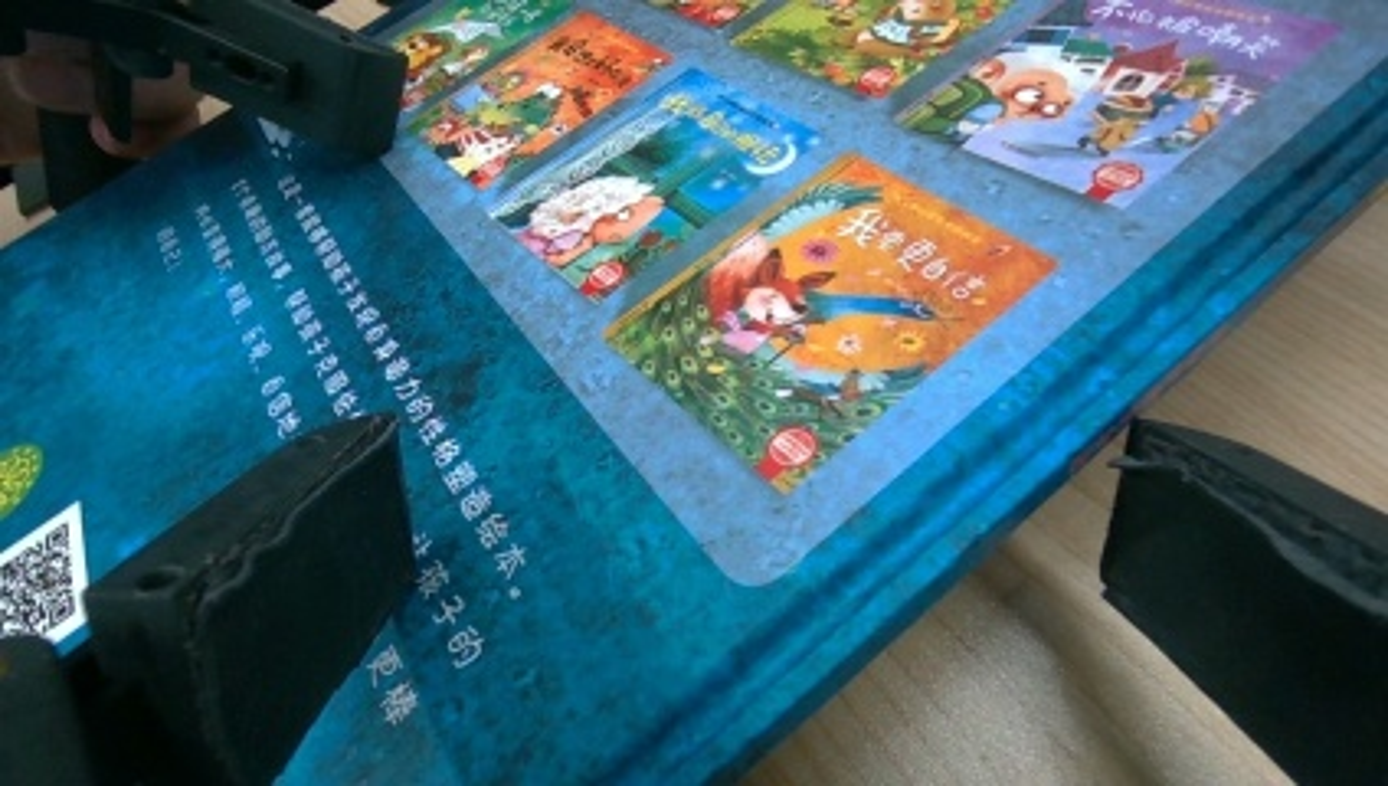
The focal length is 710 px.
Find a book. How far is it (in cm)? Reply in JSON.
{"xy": [610, 207], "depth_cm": 12.8}
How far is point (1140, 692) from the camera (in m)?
0.107
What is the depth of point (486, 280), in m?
0.126
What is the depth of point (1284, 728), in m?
0.063
